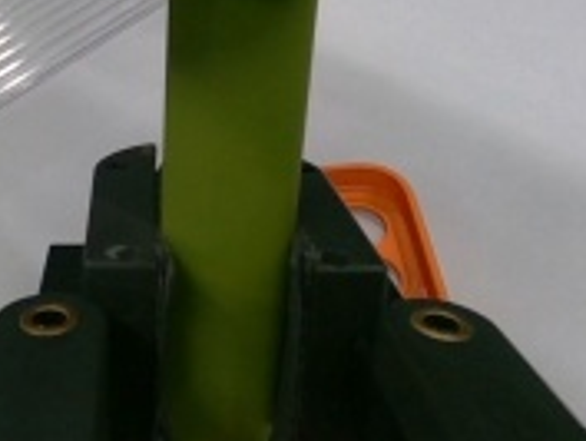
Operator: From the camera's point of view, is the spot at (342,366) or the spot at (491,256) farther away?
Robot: spot at (491,256)
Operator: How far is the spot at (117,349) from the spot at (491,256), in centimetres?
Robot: 16.9
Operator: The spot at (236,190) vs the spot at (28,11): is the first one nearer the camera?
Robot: yes
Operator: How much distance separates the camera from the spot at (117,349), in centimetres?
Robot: 7.6
